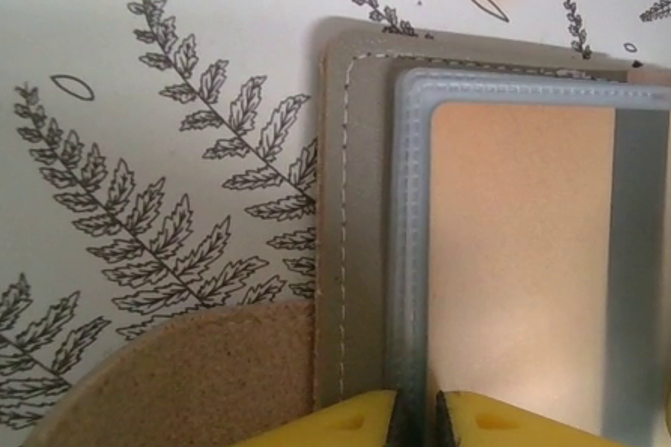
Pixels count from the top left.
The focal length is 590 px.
gap fingertips the flat taupe-brown card holder seen at (355, 232) - 0.032 metres.
